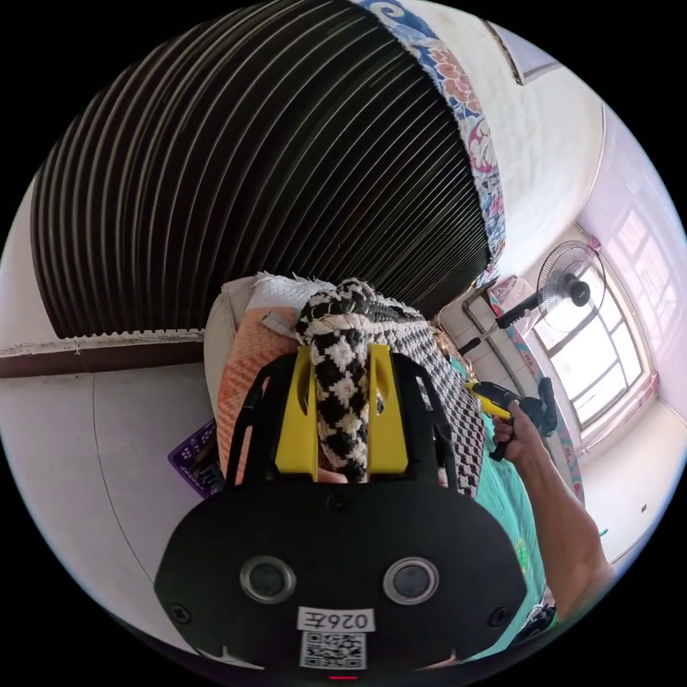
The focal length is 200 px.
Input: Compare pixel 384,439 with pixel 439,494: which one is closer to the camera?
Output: pixel 439,494
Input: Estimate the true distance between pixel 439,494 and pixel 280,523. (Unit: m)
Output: 0.046
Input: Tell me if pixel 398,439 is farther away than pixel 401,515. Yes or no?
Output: yes
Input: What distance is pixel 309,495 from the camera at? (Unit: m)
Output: 0.048
